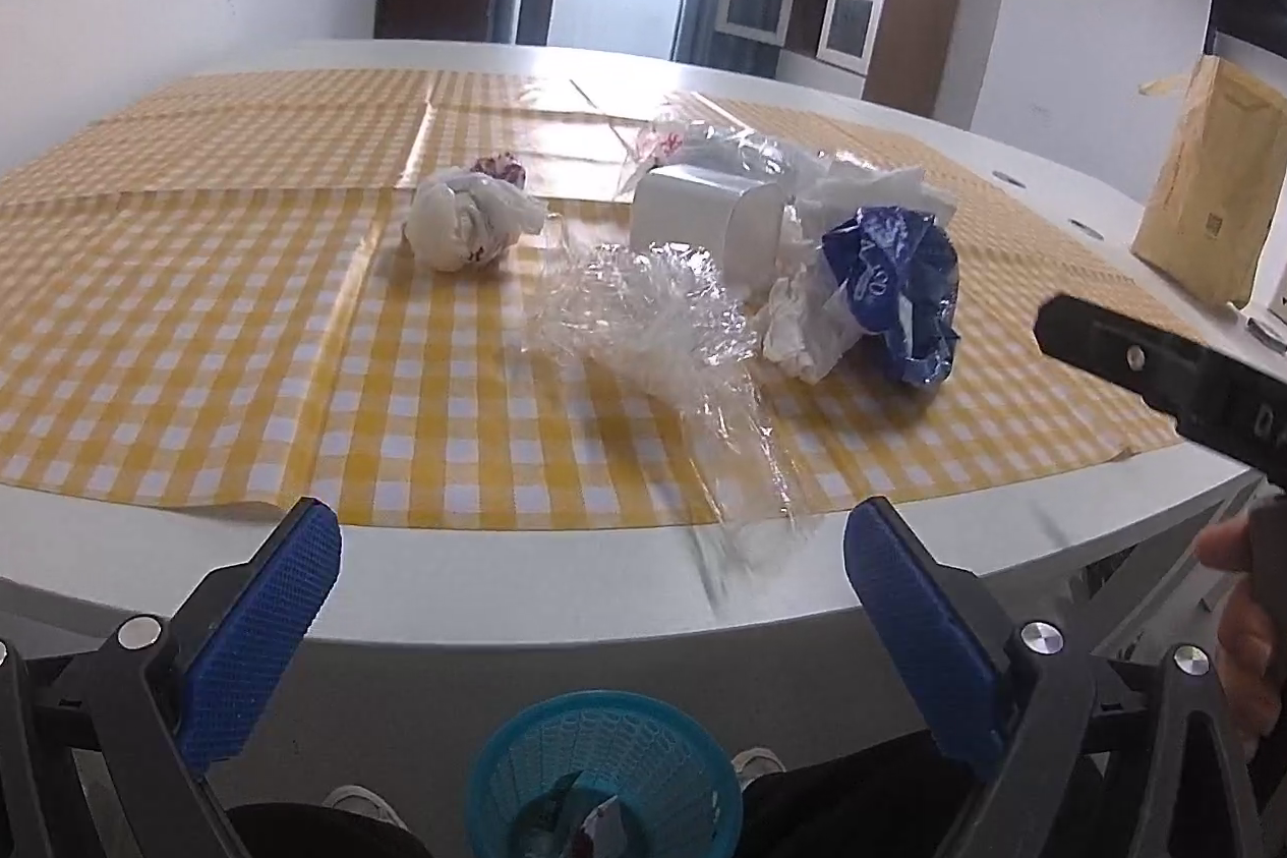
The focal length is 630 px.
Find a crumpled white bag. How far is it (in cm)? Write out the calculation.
Location: (466, 222)
Opposite edges: (410, 250), (524, 182)
Span in the image = √((524 - 410)² + (250 - 182)²) = 133 px
Actual span ≈ 6.5 cm
Distance = focal length × actual span / span in the image = 630 × 6.5 / 133 = 30.8 cm
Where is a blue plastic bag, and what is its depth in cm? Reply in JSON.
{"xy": [898, 288], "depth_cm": 24.2}
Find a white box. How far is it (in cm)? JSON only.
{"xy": [708, 216], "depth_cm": 28.8}
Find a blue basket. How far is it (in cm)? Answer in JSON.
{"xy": [603, 806], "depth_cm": 58.4}
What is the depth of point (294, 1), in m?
1.234
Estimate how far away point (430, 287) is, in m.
0.292
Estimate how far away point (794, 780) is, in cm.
51.1
